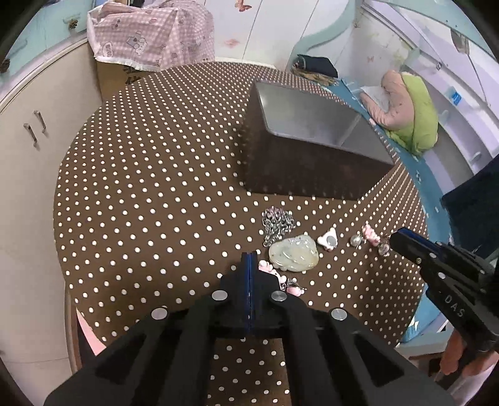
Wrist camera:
Is the jade pendant to the right of the pink trinket or to the left of it, in the image?
Answer:
left
From the jade pendant at x=294, y=257 to the white-pink clip at x=328, y=240: what is the 3D move in camera-relative left/right, up/down and forward/back?
Answer:
right by 1.4 in / up by 0.4 in / forward by 0.7 in
Does the jade pendant have a width above 2 in? True or false?
Answer:
false
